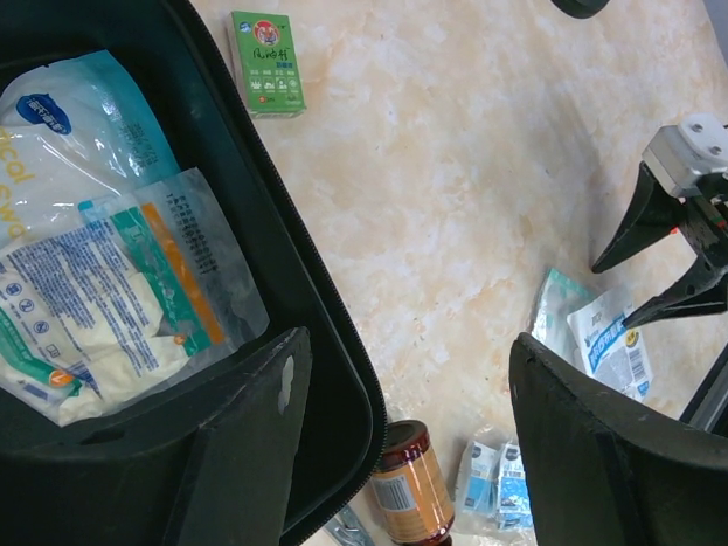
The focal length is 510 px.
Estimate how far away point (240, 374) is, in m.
0.11
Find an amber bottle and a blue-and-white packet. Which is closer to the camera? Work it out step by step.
Amber bottle: pixel (413, 485), depth ≈ 30.0 cm
Blue-and-white packet: pixel (30, 140), depth ≈ 21.8 cm
Comparison: 21.8 < 30.0
Closer: blue-and-white packet
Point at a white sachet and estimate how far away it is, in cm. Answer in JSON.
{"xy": [607, 351], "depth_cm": 44.2}
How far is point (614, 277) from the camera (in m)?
0.48
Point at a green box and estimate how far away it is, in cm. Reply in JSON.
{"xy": [268, 62], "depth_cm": 29.3}
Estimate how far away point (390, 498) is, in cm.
30.3
